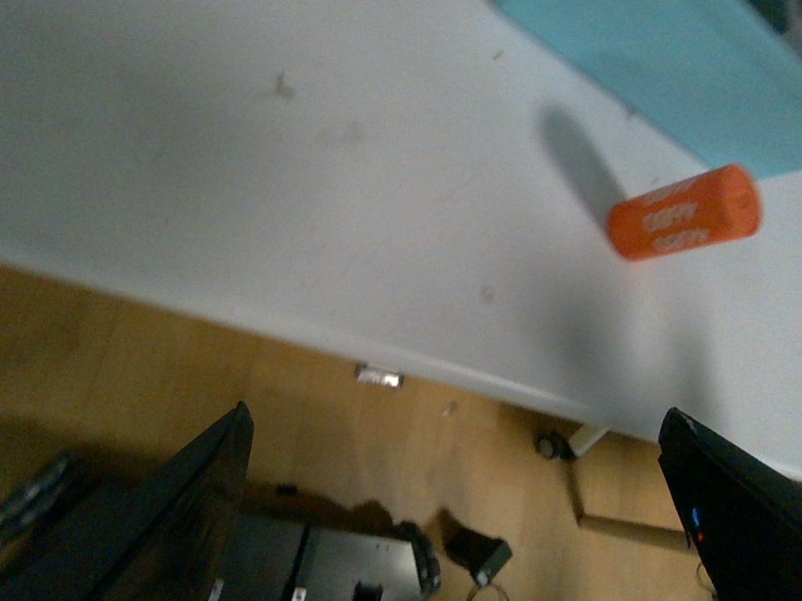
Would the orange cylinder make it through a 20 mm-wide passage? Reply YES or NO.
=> NO
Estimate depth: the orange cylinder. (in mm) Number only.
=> 292
